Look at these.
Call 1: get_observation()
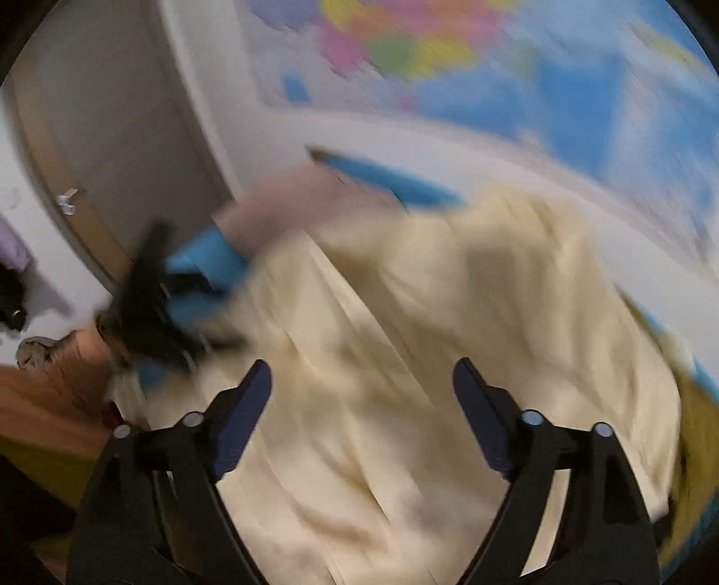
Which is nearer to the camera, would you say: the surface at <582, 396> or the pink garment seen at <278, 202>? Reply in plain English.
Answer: It looks like the surface at <582, 396> is nearer.
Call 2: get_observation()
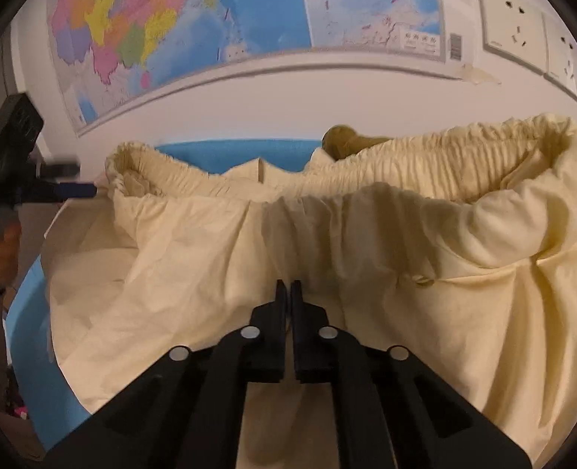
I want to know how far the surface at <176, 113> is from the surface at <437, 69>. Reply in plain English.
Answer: Straight line: 0.375 metres.
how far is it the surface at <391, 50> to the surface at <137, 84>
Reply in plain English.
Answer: It's about 0.399 metres.
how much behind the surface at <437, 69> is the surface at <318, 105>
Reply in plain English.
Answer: The surface at <318, 105> is farther by 0.089 metres.
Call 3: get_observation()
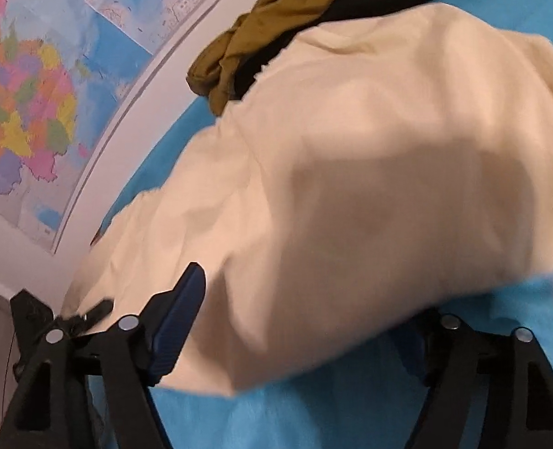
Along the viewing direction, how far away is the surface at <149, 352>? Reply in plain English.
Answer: I'd say 0.072 metres.
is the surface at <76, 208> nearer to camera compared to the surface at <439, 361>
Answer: nope
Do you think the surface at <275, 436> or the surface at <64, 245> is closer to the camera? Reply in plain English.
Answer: The surface at <275, 436> is closer to the camera.
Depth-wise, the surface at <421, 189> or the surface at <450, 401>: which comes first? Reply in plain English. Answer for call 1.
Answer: I'd say the surface at <450, 401>.
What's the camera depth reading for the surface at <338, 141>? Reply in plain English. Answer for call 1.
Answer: Depth: 0.519 metres.
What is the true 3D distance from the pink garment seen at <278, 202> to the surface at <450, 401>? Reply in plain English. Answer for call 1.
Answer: Around 0.438 metres.
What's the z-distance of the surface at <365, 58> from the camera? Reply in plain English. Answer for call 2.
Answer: Roughly 0.178 metres from the viewpoint.
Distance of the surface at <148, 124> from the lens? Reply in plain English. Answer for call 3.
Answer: 0.475 metres from the camera.
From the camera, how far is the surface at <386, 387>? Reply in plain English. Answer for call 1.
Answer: Somewhere near 0.245 metres.
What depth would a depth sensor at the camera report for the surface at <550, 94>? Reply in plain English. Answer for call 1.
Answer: The depth is 0.182 metres.
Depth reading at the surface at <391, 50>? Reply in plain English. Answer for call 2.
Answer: About 0.160 metres from the camera.
